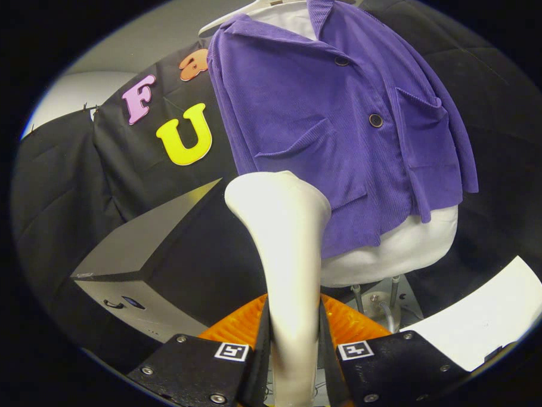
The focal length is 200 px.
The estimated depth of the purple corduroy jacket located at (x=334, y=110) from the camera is 247 millimeters.
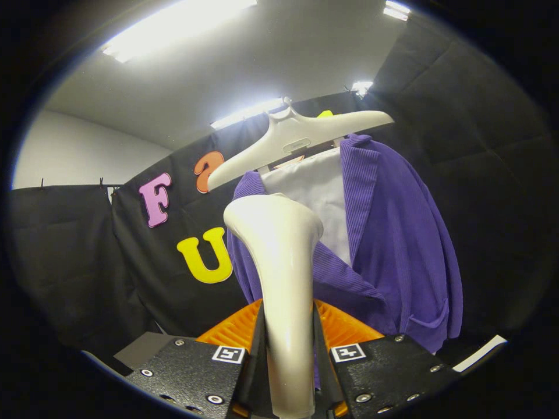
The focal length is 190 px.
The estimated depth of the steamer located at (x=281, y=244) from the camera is 126 millimeters.
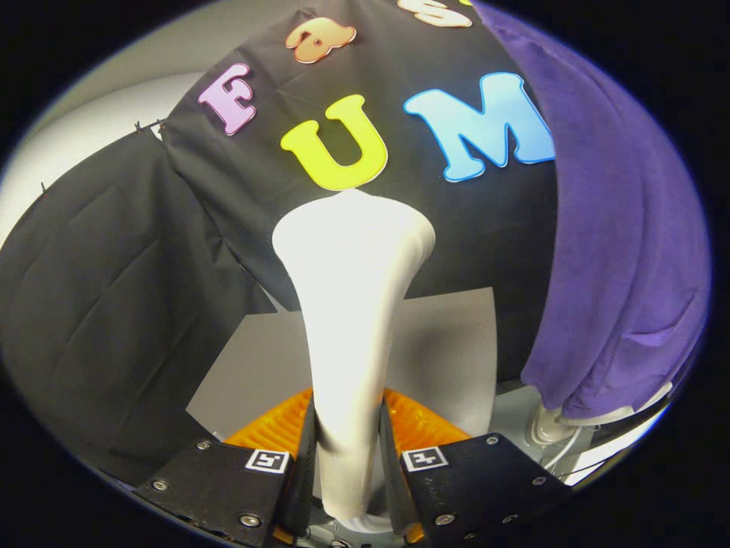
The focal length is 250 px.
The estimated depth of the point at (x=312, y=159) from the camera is 669 millimeters.
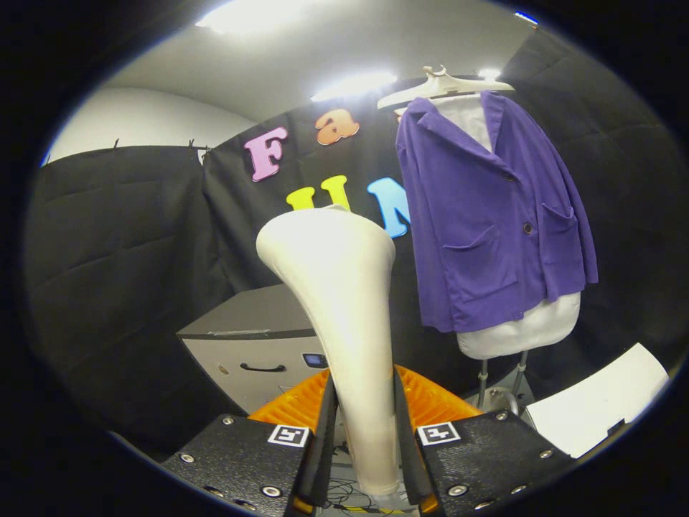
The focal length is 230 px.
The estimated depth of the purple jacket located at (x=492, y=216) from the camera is 410 millimeters.
